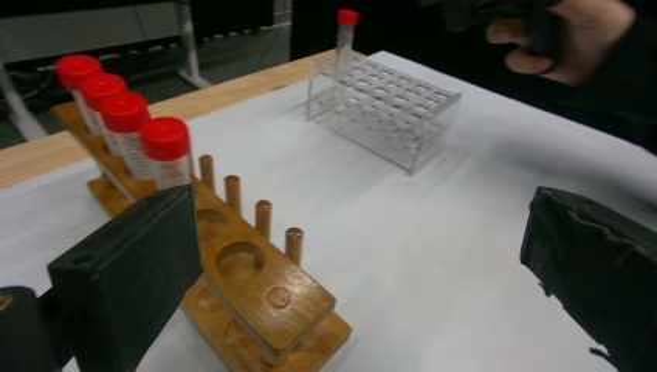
Input: Based on the image, is the red cap at x=165, y=135 more than 0.04 metres across? Return a boolean.
Output: False
Input: Relative to the wooden peg rack at x=256, y=306, where is the red cap at x=165, y=135 along the camera's left/right, up/down and forward/back axes? Report lengths in meters. A rough figure will do.
Output: 0.04 metres to the left; 0.07 metres up; 0.01 metres forward
